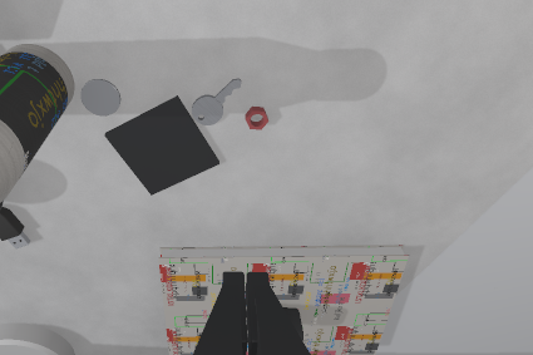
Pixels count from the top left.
Question: In which lateral direction, left or right, does the coin at 100,97 sit relative to the gripper?
Answer: left

Question: In which lateral direction, left or right, does the book at 301,279 sit relative to the gripper?
Answer: right

Question: In which lateral direction, left or right, does the nut at 261,122 sit relative to the gripper?
Answer: right

